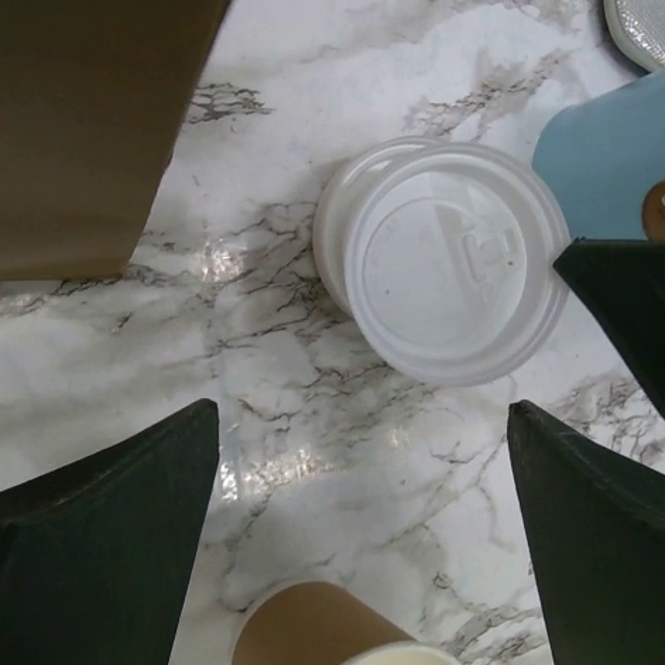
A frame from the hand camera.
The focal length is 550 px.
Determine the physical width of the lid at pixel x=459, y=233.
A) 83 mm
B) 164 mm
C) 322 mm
A) 83 mm
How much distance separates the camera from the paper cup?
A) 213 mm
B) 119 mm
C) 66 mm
A) 213 mm
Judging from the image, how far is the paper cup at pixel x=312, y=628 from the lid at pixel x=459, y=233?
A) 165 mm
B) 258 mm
A) 165 mm
